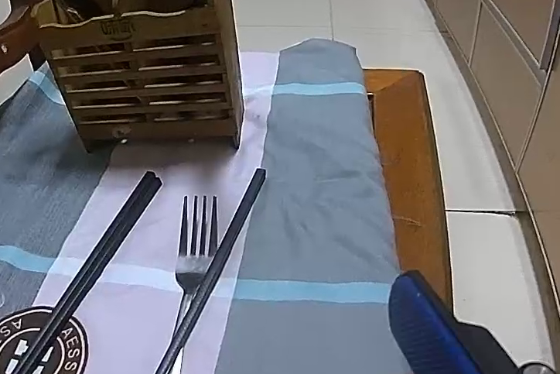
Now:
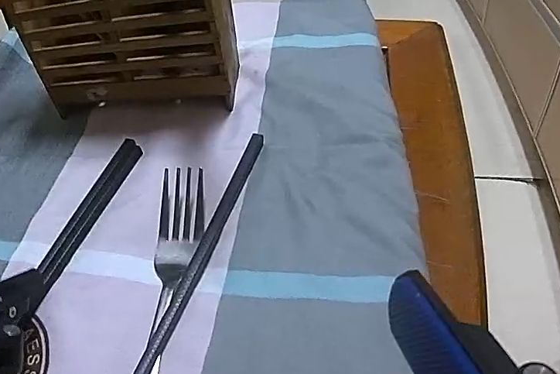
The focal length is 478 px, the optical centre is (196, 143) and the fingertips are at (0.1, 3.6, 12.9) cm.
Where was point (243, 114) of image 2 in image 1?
[248, 151]
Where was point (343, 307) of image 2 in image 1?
[336, 307]
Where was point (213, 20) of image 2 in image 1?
[225, 72]
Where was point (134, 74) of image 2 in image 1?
[155, 116]
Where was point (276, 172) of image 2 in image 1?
[277, 201]
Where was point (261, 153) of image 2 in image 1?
[264, 184]
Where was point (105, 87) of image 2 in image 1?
[128, 126]
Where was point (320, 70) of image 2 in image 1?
[314, 115]
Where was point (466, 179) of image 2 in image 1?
[437, 207]
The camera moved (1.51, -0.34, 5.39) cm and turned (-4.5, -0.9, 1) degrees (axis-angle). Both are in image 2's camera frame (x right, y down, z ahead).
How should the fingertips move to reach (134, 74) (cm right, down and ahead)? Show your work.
Match in image 1: (155, 116)
Lens distortion: small
Corrected for the turn = (155, 116) rotated by (4.5, 0.9, -1) degrees = (161, 79)
Parallax in x = 161 - 134 = 27 px
Pixels from centre = 161 - 196 = -35 px
Depth = (focal length * move right - pixels from centre * move ahead) / parallax = (478 * 1.51 - (-35) * 5.39) / 27 = (721.78 - (-188.65)) / 27 = 910.43 / 27 = 33.7 cm
Right of the camera = (x - centre x) * depth / focal length = (134 - 196) * 33.7 / 478 = -4.4 cm
Down from the camera = (y - centre y) * depth / focal length = (74 - 143) * 33.7 / 478 = -4.9 cm
Offset = (right, down, depth) - fingertips = (-4.4, -4.9, 33.7) - (0.1, 3.6, 12.9) = (-4.5, -8.5, 20.8) cm
If I closed now, would that point be between the fingertips? no
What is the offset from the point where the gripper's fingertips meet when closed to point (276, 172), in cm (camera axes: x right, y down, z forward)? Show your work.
Match in image 1: (277, 201)
Lens distortion: too large to triangulate
Depth ≈ 27.7 cm
Right of the camera = (x - centre x) * depth / focal length = (276 - 196) * 27.7 / 478 = 4.6 cm
Down from the camera = (y - centre y) * depth / focal length = (172 - 143) * 27.7 / 478 = 1.7 cm
Offset = (right, down, depth) - fingertips = (4.6, 1.7, 27.7) - (0.1, 3.6, 12.9) = (4.5, -1.9, 14.8) cm
If I closed now, would that point be between the fingertips? no
